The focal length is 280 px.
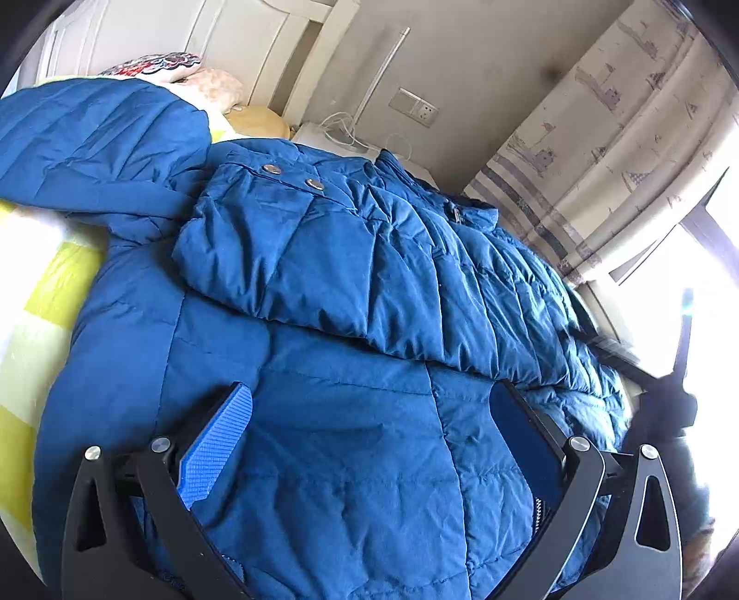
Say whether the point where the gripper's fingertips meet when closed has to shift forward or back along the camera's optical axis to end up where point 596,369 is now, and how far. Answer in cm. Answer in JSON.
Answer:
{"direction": "forward", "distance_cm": 10.6}

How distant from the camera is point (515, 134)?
70.8cm

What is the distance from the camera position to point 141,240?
0.343 ft

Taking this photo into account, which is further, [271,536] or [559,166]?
[559,166]

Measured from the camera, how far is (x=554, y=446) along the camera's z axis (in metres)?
0.06

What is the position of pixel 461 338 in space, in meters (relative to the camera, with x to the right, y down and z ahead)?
(0.051, 0.020, 0.156)

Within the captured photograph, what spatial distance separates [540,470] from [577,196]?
2.486 ft

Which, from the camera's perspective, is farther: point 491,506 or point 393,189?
point 393,189

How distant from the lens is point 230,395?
89 millimetres

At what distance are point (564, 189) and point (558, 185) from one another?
45mm

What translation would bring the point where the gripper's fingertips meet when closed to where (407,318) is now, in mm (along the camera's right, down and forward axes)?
(18, -28, 12)

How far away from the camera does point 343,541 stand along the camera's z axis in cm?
7.7

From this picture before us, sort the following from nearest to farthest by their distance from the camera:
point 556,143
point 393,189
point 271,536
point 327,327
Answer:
1. point 271,536
2. point 327,327
3. point 393,189
4. point 556,143

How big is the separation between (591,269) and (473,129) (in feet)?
2.35

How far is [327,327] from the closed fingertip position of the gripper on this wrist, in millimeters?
31

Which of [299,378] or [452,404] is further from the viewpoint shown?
[452,404]

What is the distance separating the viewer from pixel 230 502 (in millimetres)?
74

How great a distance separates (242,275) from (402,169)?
0.27m

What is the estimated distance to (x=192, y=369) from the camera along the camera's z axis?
0.310ft

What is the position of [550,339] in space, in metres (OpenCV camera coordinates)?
(0.149, 0.029, 0.203)

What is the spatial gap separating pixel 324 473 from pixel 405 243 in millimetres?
128

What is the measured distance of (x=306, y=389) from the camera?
0.12m

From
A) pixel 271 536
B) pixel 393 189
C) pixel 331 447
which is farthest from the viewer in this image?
pixel 393 189

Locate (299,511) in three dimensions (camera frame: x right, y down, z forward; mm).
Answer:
(-27, 75, 81)

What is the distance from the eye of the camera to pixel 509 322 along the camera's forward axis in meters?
0.19

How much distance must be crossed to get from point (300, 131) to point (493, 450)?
913mm

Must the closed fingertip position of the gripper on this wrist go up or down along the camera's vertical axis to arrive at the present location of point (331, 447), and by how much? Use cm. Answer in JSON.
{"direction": "down", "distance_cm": 2.4}
